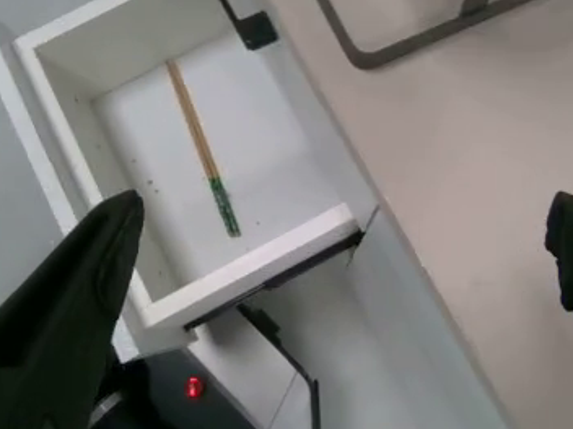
1. By how much does the camera's distance to point (352, 340) exceed its distance to point (471, 44)?
about 707 mm
2. how much further is point (235, 285) than point (515, 164) from the cam
about 302 mm
3. Work out how far point (516, 338) is from the camera's viewpoint.
about 196 mm
4. how about point (466, 208), is it farther than 500 mm from the camera
(yes/no)
no
5. Does point (308, 5) fall at a range of less than 400 mm from the camera? (yes/no)
yes
6. Kindly provide the distance between point (466, 208) and point (308, 5).
about 109 mm
